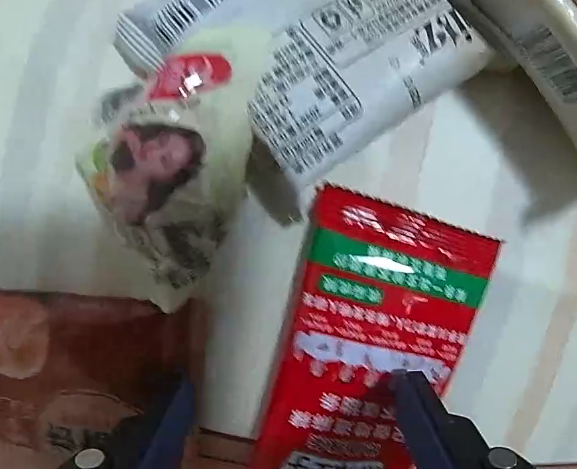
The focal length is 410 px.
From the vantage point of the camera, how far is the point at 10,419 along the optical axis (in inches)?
4.64

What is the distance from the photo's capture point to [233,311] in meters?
0.12

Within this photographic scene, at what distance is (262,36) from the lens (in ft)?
0.35

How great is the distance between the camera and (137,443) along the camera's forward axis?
7.5cm

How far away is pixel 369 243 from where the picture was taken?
11.3 centimetres

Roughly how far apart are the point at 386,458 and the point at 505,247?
0.08 meters

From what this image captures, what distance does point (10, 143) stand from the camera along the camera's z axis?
0.11 meters

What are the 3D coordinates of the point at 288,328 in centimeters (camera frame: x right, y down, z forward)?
(0.0, 2.8, 12.2)

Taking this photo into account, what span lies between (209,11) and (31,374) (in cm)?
13.3

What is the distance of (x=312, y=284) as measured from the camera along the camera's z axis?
0.11 m

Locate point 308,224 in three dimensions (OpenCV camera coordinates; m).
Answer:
(0.006, -0.003, 0.120)

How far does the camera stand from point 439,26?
108mm

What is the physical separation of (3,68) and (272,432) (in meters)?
0.16

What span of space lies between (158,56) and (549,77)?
0.12 metres

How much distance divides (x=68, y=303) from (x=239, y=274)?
57mm

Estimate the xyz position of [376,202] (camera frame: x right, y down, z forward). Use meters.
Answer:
(0.024, -0.009, 0.112)

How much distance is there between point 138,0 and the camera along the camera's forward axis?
11.1 centimetres

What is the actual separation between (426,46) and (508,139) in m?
0.04
